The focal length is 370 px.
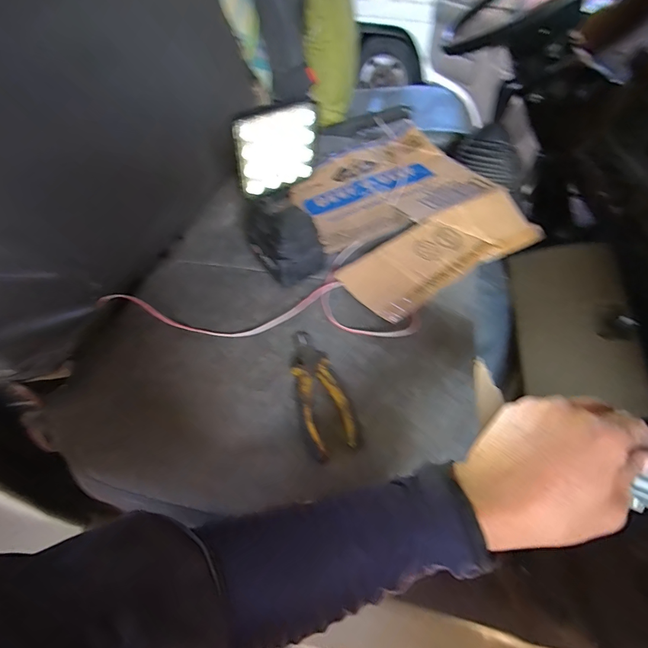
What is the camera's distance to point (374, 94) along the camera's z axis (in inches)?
51.82

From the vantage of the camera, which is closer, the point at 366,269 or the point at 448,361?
the point at 448,361

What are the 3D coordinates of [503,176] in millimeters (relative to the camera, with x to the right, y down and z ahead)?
(423, -349, 864)

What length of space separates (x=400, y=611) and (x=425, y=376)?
49.5 cm

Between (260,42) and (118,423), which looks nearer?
(118,423)

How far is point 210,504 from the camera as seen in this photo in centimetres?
34.4

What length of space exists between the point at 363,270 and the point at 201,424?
12.00 inches

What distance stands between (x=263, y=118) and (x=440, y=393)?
0.365m

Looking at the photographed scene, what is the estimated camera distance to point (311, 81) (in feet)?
2.927

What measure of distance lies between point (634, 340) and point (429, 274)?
1.370 ft

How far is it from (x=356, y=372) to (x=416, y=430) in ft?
0.300

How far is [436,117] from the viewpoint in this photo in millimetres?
1146

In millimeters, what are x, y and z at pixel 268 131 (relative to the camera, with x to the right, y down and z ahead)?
(-62, -216, 410)

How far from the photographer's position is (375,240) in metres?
0.598

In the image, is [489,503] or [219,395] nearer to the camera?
[489,503]

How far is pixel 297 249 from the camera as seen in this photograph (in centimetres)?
49.8

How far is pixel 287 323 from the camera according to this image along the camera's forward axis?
47.7 cm

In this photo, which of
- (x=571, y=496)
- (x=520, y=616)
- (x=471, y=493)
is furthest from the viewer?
(x=520, y=616)

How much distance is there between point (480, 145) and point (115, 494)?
943 mm

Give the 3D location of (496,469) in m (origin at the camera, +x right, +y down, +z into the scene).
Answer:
(0.112, 0.094, 0.237)

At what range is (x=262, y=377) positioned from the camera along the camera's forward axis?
426mm

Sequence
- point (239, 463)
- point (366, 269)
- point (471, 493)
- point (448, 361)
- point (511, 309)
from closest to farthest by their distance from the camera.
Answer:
point (471, 493)
point (239, 463)
point (448, 361)
point (366, 269)
point (511, 309)

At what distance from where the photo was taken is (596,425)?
8.70 inches
